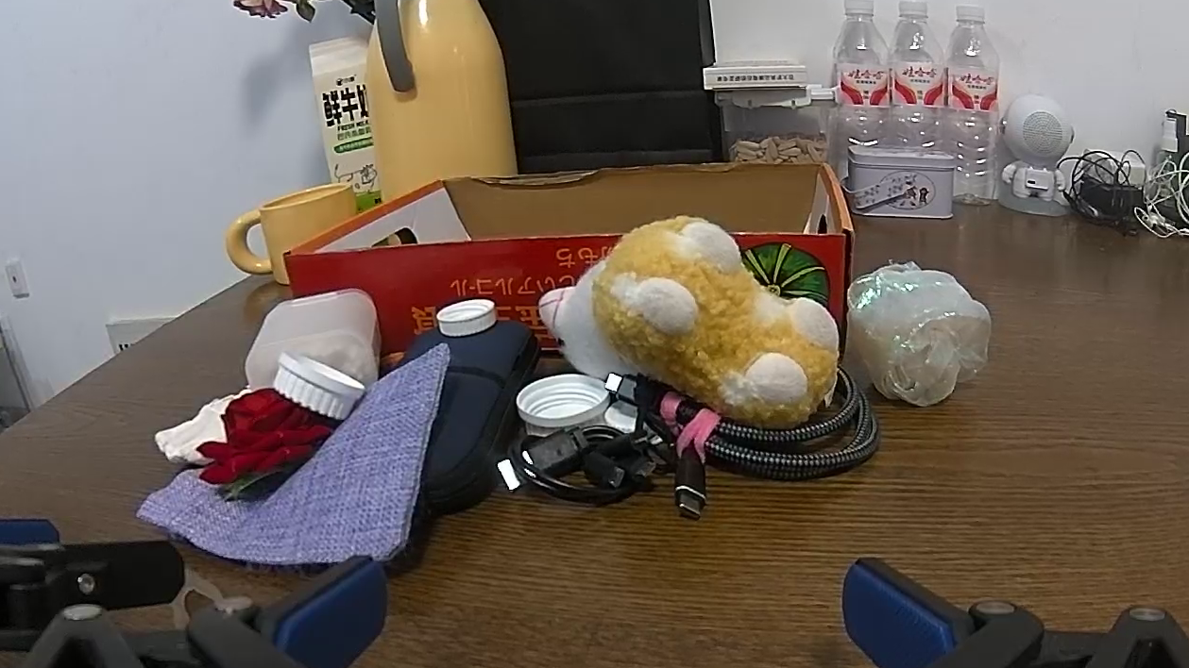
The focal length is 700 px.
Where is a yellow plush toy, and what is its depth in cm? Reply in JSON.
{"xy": [675, 297], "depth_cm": 24.1}
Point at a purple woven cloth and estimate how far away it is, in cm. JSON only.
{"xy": [350, 501], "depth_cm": 23.7}
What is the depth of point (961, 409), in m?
0.298
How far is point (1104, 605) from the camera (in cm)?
18.0
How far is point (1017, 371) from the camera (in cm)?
32.8
